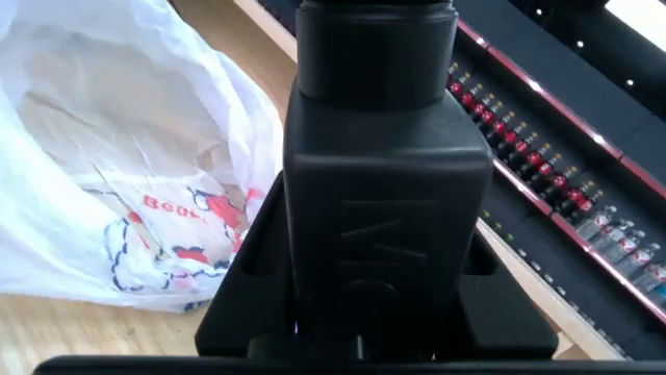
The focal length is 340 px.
Question: How far into the scene is the black bottle located at (384,208), counting from the camera?
(A) 15.0 cm (B) 6.0 cm (C) 9.5 cm (D) 3.8 cm
Answer: B

Question: Tell me the distance from the viewpoint to the spot at pixel (628,346).
(A) 71.9 cm (B) 157.8 cm
Answer: B

Question: which is deeper the spot at pixel (69,52) or the spot at pixel (251,248)
(A) the spot at pixel (69,52) (B) the spot at pixel (251,248)
Answer: A

Question: Need depth of the spot at pixel (547,354) from the camera.
(A) 1.5 cm (B) 6.4 cm (C) 3.1 cm
Answer: B

Question: How far from the camera would you say the spot at pixel (435,243) is?
(A) 3.6 cm (B) 6.3 cm
Answer: B

